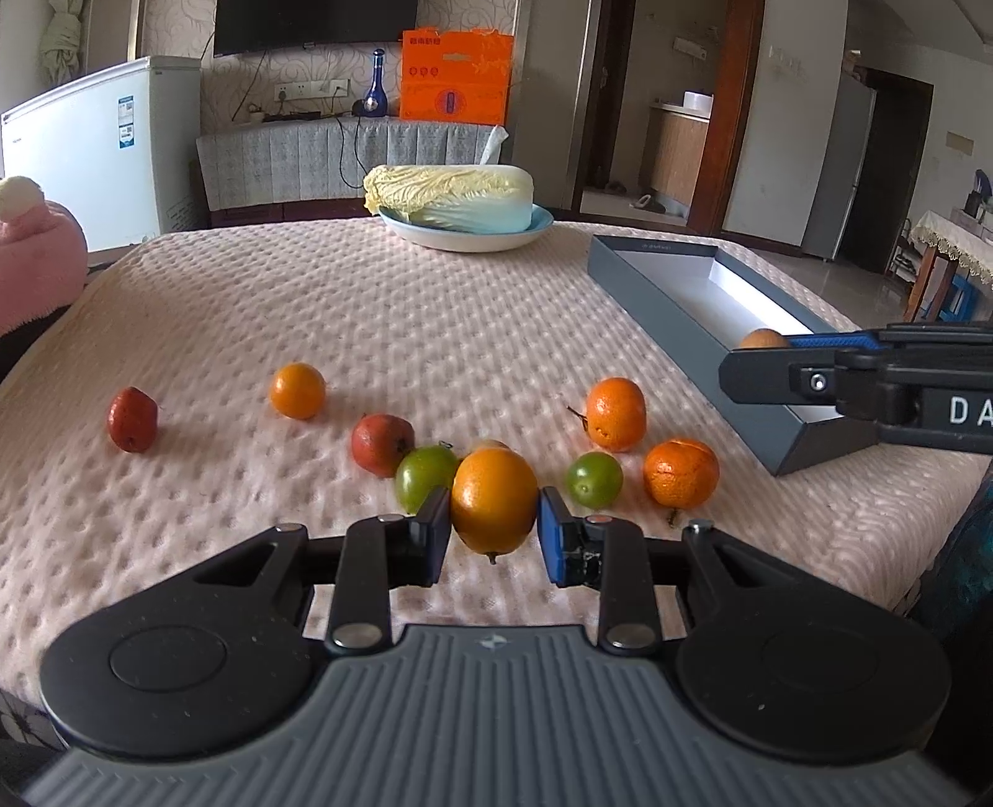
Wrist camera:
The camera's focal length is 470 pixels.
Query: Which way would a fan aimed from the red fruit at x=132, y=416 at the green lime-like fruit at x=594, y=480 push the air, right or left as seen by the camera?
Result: right
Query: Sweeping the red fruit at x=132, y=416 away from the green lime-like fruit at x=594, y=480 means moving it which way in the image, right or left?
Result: left
